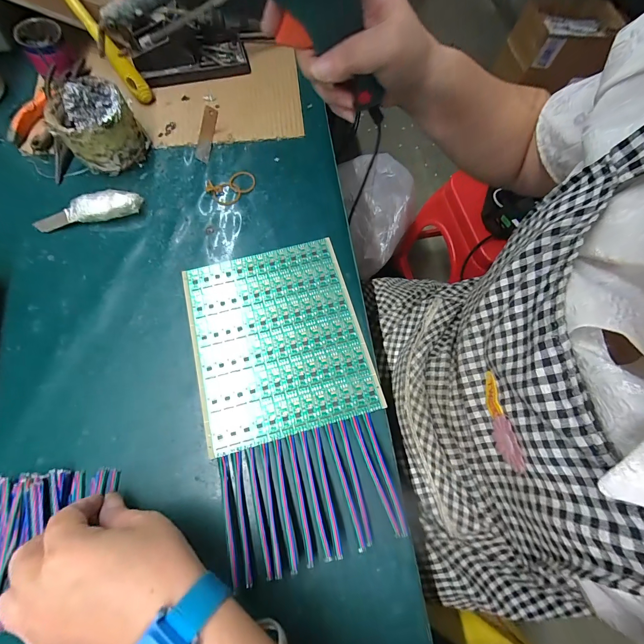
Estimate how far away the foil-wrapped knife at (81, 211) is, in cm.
35.9
